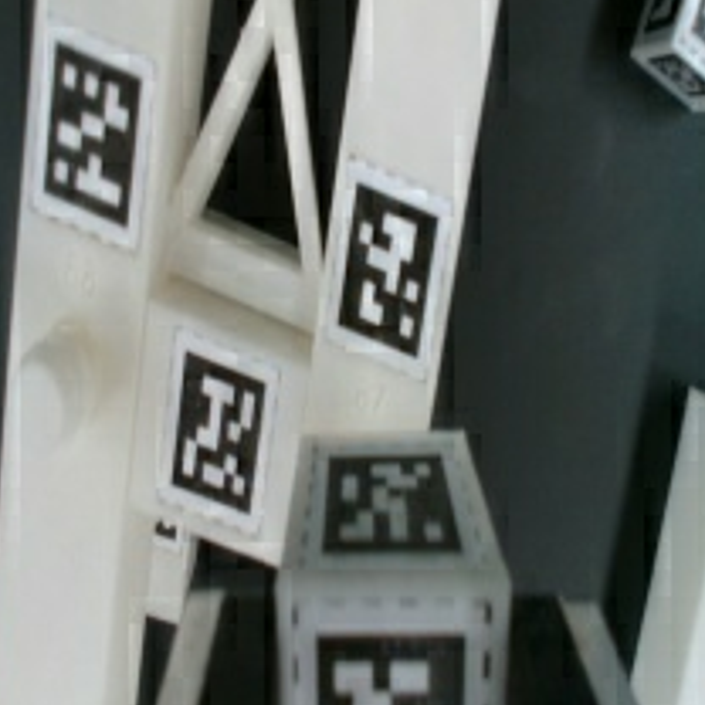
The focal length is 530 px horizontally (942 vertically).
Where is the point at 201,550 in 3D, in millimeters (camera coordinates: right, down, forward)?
(-68, 50, 242)

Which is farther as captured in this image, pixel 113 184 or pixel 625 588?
pixel 625 588

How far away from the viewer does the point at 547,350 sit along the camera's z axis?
0.757 feet

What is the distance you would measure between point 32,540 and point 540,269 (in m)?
0.190

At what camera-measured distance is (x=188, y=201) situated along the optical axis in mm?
137

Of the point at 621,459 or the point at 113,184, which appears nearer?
the point at 113,184

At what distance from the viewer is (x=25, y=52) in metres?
0.212

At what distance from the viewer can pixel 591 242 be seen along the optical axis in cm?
22.5

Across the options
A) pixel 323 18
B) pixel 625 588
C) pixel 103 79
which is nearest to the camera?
pixel 103 79

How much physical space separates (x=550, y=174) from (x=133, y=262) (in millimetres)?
166

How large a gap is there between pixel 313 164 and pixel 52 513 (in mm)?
123

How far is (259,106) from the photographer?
8.53 inches

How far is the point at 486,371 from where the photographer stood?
232 millimetres

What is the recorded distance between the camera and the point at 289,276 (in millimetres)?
138

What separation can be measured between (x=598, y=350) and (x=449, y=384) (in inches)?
2.52

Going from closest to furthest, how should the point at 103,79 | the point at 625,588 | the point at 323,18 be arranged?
the point at 103,79
the point at 323,18
the point at 625,588

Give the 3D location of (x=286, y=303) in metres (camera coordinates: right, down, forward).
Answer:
(-0.017, -0.007, 0.139)

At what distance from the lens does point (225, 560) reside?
0.243m

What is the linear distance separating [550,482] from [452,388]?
0.051 metres

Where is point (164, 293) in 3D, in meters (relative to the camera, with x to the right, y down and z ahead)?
(-0.047, -0.008, 0.133)

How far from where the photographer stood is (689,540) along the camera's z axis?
223 mm

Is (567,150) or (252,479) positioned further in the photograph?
(567,150)

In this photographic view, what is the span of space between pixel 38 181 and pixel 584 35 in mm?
195
